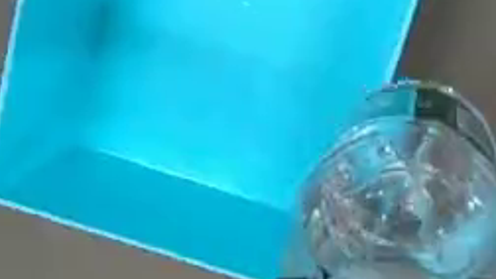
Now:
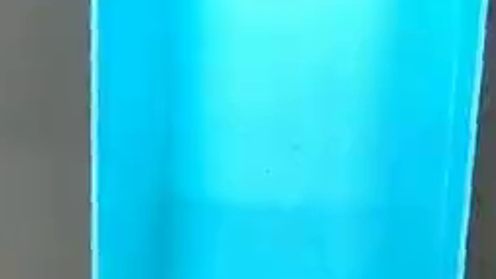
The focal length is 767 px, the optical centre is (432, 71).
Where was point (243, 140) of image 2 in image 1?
out of view
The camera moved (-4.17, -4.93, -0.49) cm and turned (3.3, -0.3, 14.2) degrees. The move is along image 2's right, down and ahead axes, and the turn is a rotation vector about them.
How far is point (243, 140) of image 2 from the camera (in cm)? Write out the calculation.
Same point in image 1: out of view, so can't triangulate
Depth by eye ~ 58.2 cm
